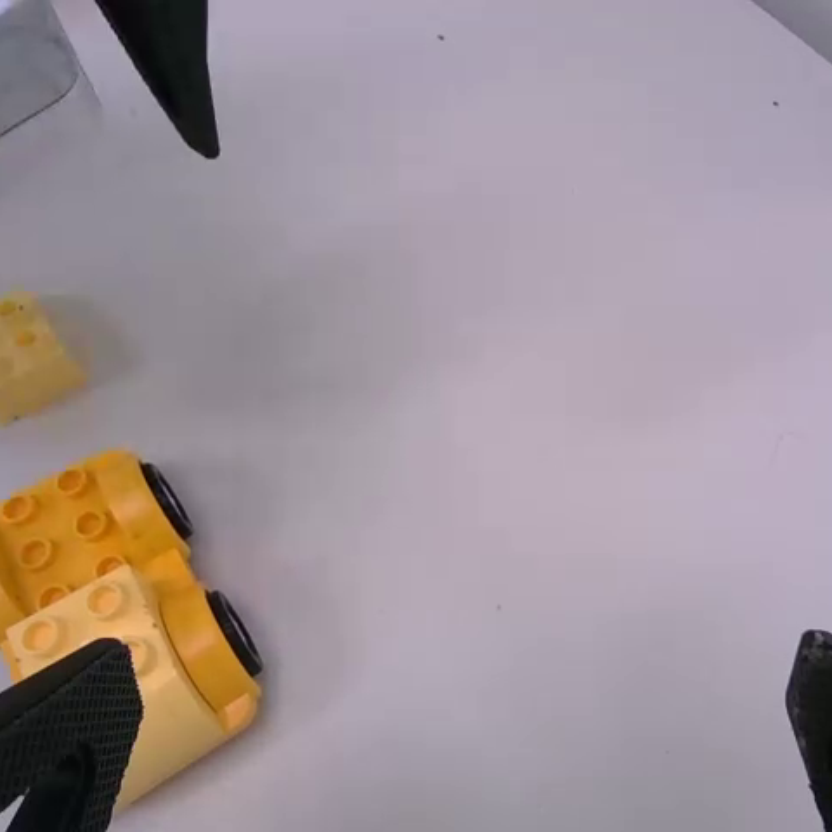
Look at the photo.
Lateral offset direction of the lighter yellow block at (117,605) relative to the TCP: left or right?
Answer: Pretty sure it's left.
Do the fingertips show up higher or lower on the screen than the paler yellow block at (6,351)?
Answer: In the photo, the fingertips appear lower than the paler yellow block at (6,351).
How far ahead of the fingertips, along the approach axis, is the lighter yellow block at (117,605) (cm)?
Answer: Roughly 6.0 centimetres ahead of the tips.
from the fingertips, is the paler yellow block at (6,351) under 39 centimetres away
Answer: Yes.
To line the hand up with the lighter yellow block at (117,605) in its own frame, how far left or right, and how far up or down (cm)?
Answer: It's 8.5 centimetres left and 4.1 centimetres down in the gripper's frame.
